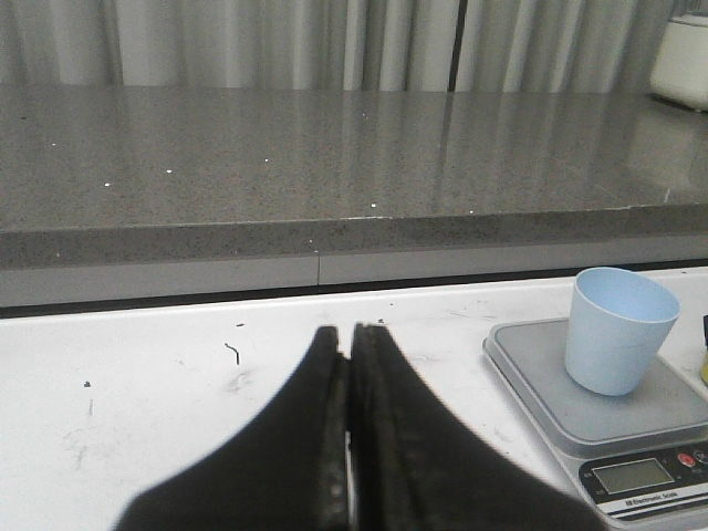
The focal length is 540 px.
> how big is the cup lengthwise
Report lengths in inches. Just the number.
4
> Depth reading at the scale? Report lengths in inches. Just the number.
16
